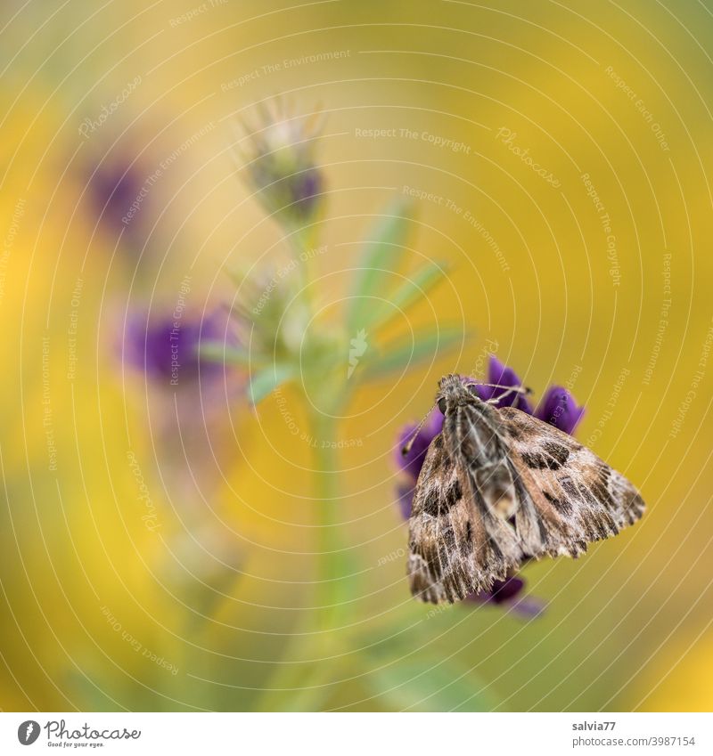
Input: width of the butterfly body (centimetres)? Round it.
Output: 2 cm
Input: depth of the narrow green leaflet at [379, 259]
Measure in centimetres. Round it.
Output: 12 cm
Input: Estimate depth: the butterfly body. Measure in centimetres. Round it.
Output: 11 cm
